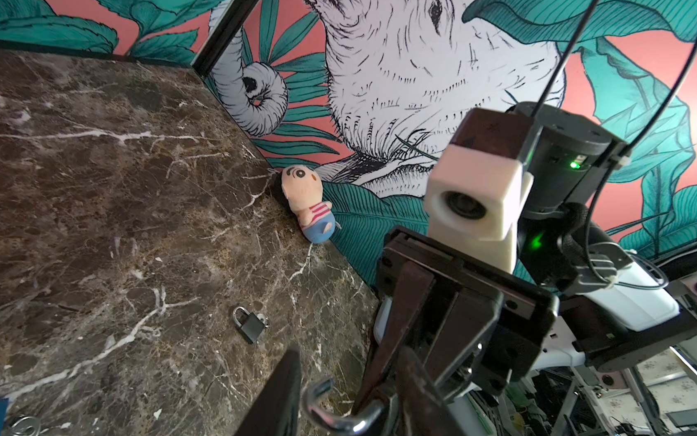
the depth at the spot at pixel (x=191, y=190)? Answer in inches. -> Approximately 18.1 inches.
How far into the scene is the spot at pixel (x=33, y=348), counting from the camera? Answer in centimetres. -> Approximately 24.5 centimetres.
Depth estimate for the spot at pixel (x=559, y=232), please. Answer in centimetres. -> Approximately 22.1 centimetres.
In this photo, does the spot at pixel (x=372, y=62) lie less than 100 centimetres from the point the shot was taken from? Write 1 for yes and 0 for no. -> 1
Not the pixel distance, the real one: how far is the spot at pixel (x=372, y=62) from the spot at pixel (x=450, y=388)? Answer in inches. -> Approximately 24.1 inches.
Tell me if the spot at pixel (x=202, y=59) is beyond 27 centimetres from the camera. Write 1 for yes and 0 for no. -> 1
